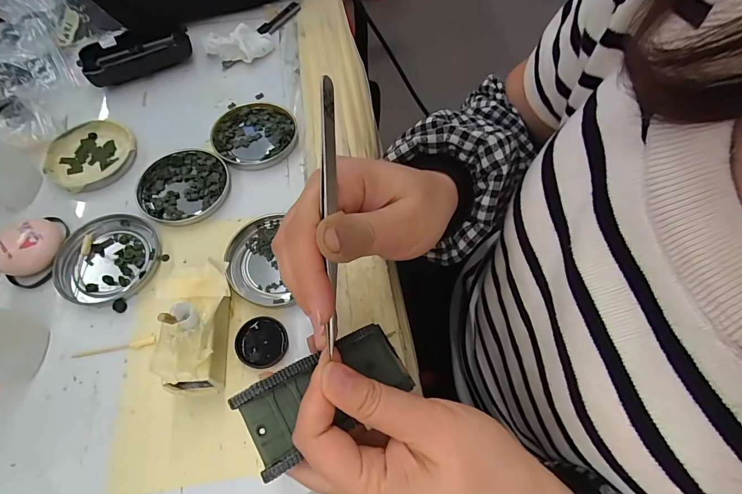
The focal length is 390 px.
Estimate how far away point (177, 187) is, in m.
0.34
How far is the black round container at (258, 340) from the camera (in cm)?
27.2
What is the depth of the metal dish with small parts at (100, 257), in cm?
30.8
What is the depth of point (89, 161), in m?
0.35
